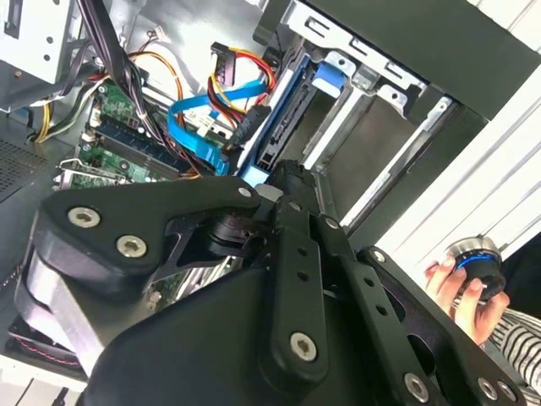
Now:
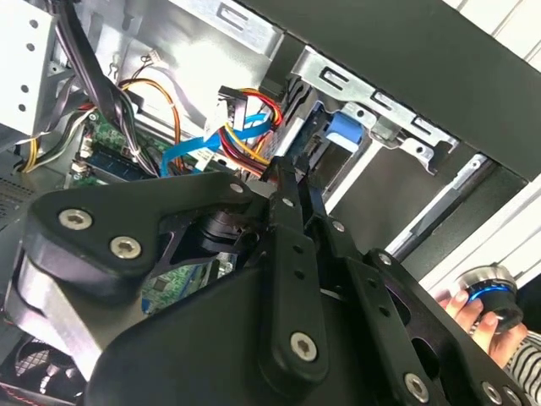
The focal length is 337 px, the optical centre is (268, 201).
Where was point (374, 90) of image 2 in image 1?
[352, 36]
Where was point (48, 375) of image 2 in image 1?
hidden
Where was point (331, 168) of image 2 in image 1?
[318, 115]
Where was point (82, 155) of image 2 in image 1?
[91, 124]
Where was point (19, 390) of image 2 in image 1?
[32, 342]
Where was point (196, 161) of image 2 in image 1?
[198, 127]
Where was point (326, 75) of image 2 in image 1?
[310, 24]
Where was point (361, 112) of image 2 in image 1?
[342, 61]
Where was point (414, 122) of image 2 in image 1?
[387, 66]
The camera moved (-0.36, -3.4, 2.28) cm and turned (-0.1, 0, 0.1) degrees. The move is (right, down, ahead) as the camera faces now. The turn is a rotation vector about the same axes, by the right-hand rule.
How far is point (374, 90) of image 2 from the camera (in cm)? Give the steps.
Same point in image 1: (352, 36)
Lens distortion: small
With the camera's turn undone = (352, 36) rotated by (0.1, 0, -0.1) degrees = (352, 35)
Parallax in y = 35 - 90 = -55 px
Pixels from centre = 35 - 201 = -166 px
Depth = (focal length * move down - pixels from centre * move ahead) / parallax = (337 * (-3.4) - (-166) * 2.28) / (-55) = (-1145.8 - (-378.48)) / (-55) = -767.32 / (-55) = 14.0 cm
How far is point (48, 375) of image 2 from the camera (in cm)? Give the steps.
Same point in image 1: hidden, so can't triangulate
Depth ~ 33.0 cm
